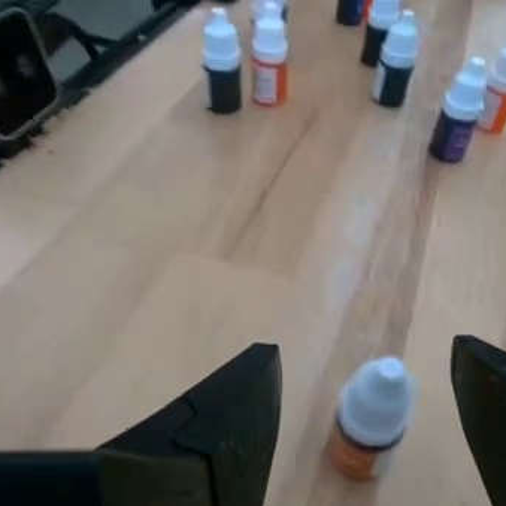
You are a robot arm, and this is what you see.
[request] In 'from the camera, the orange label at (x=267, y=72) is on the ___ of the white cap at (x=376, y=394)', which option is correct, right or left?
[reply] left
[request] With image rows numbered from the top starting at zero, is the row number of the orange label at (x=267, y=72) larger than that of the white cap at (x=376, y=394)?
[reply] no
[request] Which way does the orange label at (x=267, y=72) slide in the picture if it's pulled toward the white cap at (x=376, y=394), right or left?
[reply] right
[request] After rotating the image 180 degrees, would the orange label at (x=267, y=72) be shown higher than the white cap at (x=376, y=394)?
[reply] no
